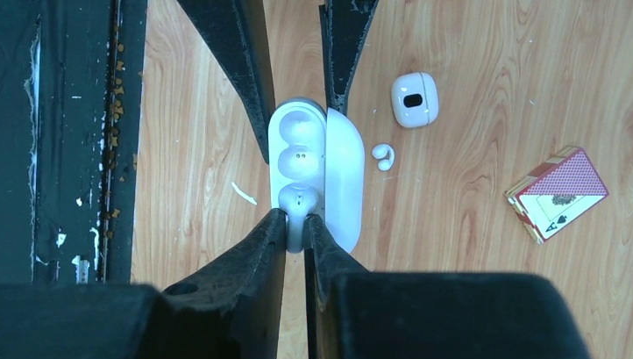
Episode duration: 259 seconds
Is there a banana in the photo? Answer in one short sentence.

No, there is no banana in the photo.

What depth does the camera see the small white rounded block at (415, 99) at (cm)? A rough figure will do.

38 centimetres

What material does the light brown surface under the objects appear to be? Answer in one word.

Wood

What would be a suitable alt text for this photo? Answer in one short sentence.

A black gripper holds a white earbud over an open white case on a wood-grain surface, with a card box nearby.

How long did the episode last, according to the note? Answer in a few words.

259 seconds

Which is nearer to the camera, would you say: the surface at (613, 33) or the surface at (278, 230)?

the surface at (278, 230)

